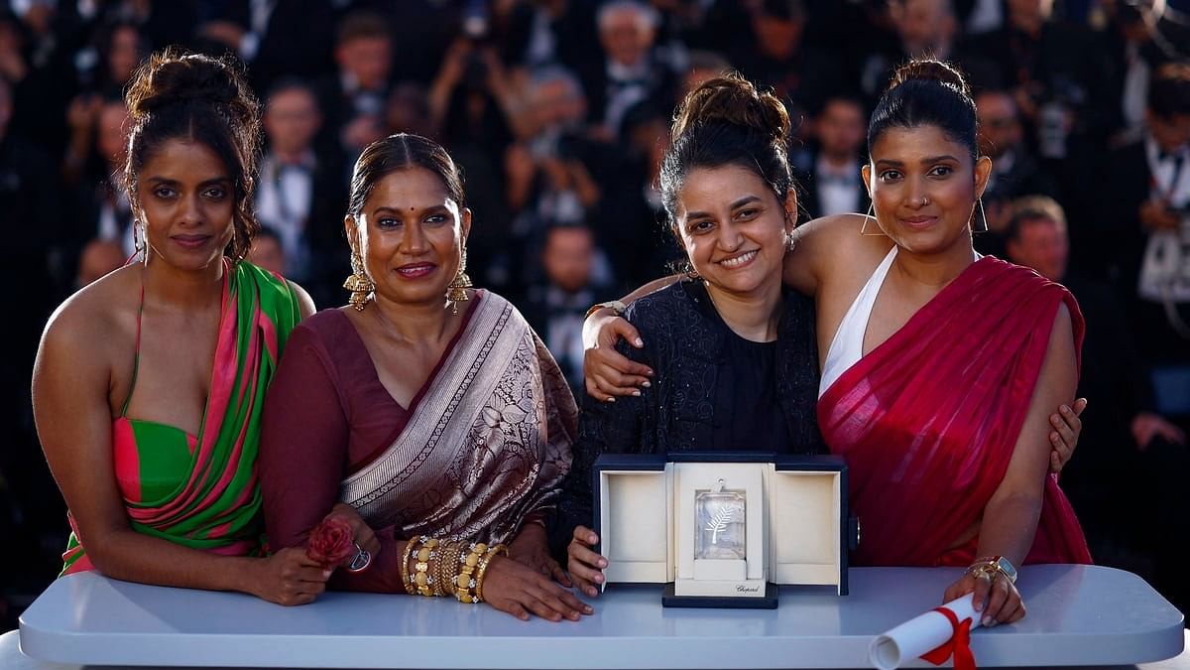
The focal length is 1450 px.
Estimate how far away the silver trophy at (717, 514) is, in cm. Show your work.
Endpoints: (720, 479), (720, 559)
Physical span ≈ 13.1 cm
Span in pixels = 559 - 479 = 80 px
Distance from the camera = focal length · physical span / span in pixels = 1450 · 13.1 / 80 = 237.4 cm
